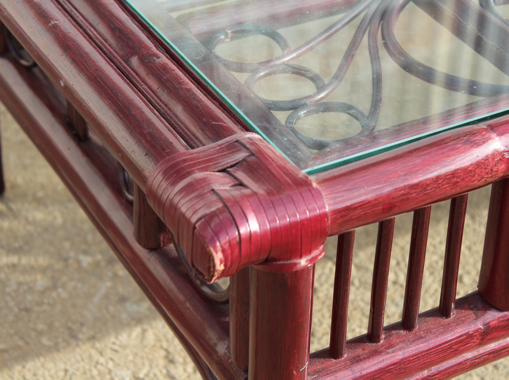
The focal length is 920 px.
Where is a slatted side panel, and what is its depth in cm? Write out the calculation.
Pixel: (383, 275)
Opposite edges: (329, 348), (467, 195)
Size in pixels = √((467 − 329)² + (348 − 195)²) = 206 px
Physical size ≈ 11.5 cm
Depth = focal length × physical size ÷ size in pixels = 920 × 11.5 ÷ 206 = 51.4 cm
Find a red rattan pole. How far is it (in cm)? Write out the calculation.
Pixel: (341, 295)
Opposite edges: (336, 358), (346, 232)
Size in pixels = √((346 − 336)² + (358 − 232)²) = 126 px
Physical size ≈ 6.9 cm
Depth = focal length × physical size ÷ size in pixels = 920 × 6.9 ÷ 126 = 50.4 cm
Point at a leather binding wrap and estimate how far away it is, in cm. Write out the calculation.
Pixel: (240, 207)
Opposite edges: (147, 181), (327, 233)
Size in pixels = √((327 − 147)² + (233 − 181)²) = 187 px
Physical size ≈ 8.5 cm
Depth = focal length × physical size ÷ size in pixels = 920 × 8.5 ÷ 187 = 41.8 cm
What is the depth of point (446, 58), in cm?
55.7
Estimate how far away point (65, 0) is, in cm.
57.3
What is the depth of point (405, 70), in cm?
53.9
